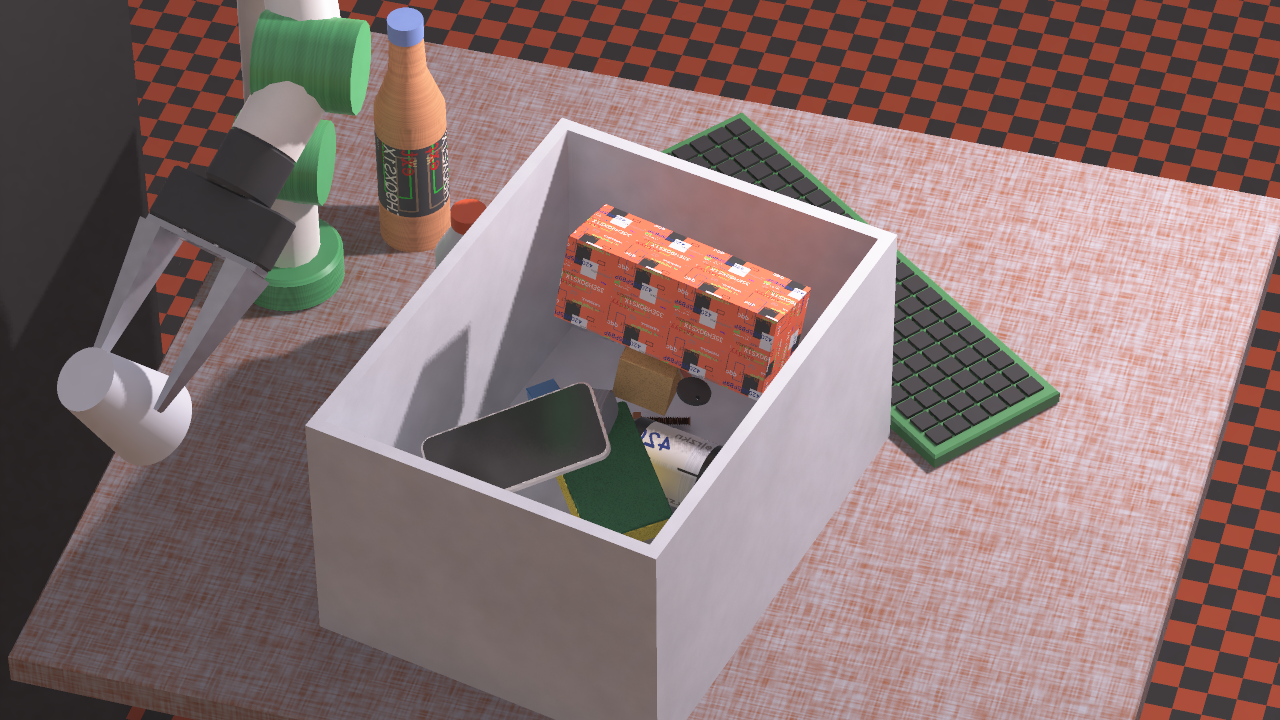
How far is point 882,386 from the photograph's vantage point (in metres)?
4.081

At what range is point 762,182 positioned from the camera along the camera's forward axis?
433.9cm

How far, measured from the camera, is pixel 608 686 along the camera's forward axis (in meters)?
3.858

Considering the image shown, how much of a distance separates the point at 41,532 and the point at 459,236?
696 mm

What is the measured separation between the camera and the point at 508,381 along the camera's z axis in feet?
13.601

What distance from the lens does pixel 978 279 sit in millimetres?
4274

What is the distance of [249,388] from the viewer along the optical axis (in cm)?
418.5

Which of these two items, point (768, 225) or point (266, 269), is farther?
point (768, 225)

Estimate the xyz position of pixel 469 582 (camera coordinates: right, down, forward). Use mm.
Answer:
(-129, 169, 3861)

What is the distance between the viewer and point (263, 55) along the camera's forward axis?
12.246 feet

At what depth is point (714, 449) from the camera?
404.3 centimetres

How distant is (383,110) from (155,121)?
1475mm

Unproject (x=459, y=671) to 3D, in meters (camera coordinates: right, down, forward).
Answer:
(-0.140, 0.241, 3.939)

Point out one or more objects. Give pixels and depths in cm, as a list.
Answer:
- bottle (411,142): 421.9 cm
- key (692,389): 395.3 cm

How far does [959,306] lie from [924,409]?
0.127 meters

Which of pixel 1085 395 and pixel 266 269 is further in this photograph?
pixel 1085 395

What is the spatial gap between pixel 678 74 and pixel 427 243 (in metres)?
1.436

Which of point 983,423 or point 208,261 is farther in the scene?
point 208,261
